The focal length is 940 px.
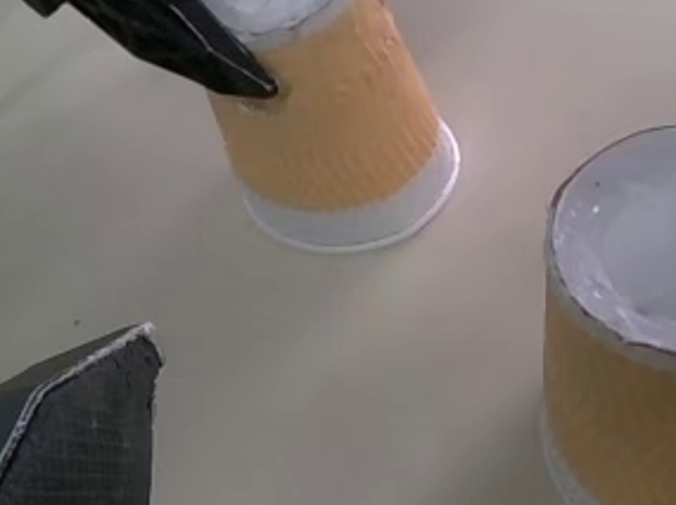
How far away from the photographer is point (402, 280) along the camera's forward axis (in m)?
0.28

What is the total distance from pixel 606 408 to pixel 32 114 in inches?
10.10

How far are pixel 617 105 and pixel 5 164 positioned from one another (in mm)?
217

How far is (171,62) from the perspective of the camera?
24.6 centimetres

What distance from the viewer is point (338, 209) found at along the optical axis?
0.950ft

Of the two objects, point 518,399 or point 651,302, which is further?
point 518,399

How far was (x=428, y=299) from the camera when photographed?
0.910 feet

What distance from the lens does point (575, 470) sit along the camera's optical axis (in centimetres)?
21.0

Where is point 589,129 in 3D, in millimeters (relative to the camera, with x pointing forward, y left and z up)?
(305, -83, 41)

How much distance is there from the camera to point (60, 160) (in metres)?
0.34

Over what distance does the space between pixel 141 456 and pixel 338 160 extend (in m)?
0.19

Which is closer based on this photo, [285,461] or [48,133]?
[285,461]

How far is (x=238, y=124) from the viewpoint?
0.27m

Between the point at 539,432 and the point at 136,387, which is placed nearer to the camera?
the point at 136,387

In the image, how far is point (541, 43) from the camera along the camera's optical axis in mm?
330

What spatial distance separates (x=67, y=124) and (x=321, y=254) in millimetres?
121

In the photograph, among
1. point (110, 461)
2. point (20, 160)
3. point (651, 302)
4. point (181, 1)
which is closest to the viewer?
point (110, 461)

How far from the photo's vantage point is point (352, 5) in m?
0.24

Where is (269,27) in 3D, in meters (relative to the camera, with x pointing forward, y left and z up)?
(0.238, 0.017, 0.057)

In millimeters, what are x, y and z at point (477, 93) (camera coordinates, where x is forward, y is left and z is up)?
(322, -48, 55)

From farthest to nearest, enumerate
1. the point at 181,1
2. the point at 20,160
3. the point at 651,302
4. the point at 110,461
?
1. the point at 20,160
2. the point at 181,1
3. the point at 651,302
4. the point at 110,461

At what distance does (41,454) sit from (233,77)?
17.8 centimetres

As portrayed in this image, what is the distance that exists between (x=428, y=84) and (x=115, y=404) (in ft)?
0.84
